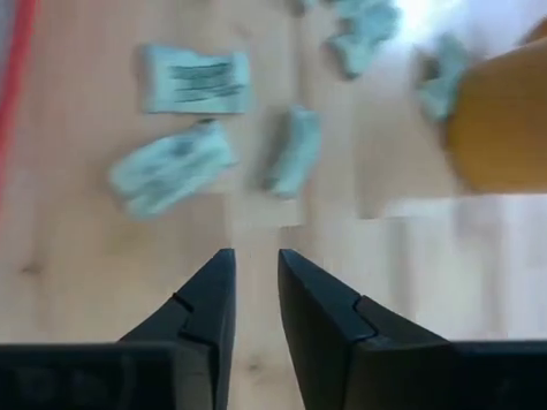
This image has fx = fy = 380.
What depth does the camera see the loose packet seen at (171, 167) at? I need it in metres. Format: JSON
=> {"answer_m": 0.172}
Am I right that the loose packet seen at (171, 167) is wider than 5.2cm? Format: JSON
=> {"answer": false}
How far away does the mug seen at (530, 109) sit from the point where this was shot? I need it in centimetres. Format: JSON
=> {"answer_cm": 21.2}
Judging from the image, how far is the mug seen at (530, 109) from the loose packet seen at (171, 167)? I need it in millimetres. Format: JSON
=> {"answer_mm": 206}
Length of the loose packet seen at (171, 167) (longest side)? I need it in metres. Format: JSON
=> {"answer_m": 0.059}
